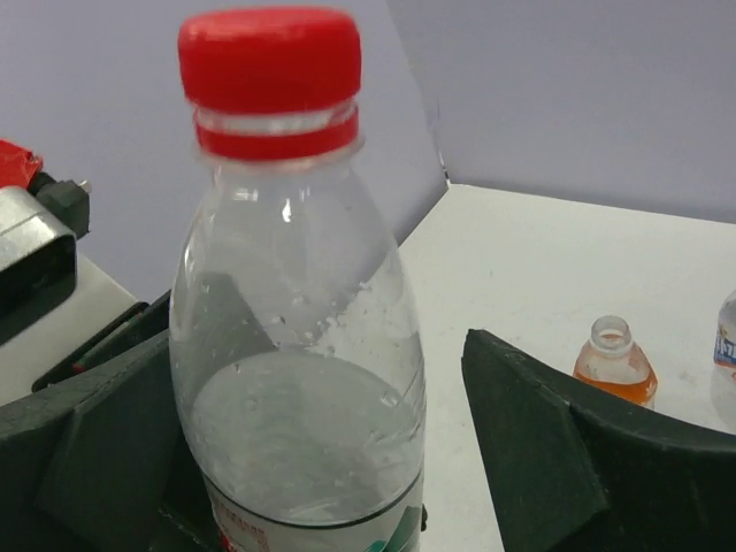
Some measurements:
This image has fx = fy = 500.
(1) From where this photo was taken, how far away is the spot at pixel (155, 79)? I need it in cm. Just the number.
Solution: 54.7
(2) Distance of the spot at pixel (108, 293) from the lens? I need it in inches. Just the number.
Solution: 6.9
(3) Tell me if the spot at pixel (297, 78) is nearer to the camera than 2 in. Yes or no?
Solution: No.
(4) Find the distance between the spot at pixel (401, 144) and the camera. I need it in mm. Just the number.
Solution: 874
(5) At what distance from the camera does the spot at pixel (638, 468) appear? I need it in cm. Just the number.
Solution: 6.6
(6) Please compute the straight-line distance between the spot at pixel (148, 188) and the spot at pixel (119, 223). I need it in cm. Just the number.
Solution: 5.4
